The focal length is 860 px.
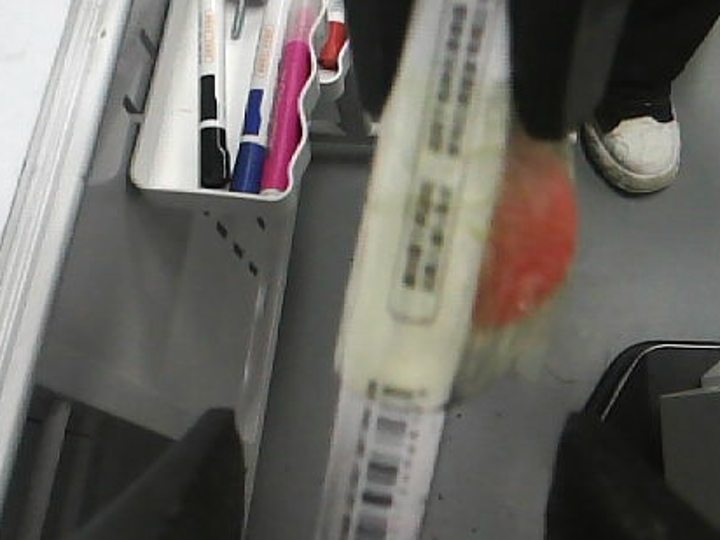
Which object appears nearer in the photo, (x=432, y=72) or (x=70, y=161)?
(x=432, y=72)

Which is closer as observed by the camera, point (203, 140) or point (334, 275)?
point (203, 140)

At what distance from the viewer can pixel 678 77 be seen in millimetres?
1218

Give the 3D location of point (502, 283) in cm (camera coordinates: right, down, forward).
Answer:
(1.9, 0.2, 11.5)

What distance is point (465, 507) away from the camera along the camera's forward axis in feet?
3.422

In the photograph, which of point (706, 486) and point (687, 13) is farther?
point (687, 13)

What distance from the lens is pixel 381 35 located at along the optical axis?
103mm

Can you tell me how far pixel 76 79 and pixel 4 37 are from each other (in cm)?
2.6

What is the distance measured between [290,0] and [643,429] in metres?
0.667

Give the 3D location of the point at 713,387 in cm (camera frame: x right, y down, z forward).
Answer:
(34.2, 11.3, 83.1)

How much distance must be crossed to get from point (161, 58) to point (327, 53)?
10.6 centimetres

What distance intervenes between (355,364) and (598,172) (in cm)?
113.3

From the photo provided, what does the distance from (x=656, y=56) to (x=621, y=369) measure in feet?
1.323

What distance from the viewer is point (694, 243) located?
113.4 centimetres

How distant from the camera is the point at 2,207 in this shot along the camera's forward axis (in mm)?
283

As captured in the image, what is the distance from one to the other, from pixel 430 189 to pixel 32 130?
0.226 m

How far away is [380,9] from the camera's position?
3.96 inches

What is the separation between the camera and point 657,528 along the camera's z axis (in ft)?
0.276

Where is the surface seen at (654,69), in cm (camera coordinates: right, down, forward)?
(38.8, -26.5, 111.3)

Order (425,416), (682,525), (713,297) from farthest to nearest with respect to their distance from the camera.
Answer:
(713,297) → (425,416) → (682,525)

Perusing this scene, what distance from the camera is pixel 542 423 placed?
1065 millimetres

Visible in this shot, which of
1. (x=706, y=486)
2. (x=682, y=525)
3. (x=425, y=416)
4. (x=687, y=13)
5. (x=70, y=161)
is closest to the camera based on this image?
(x=682, y=525)

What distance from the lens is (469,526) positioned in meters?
1.036
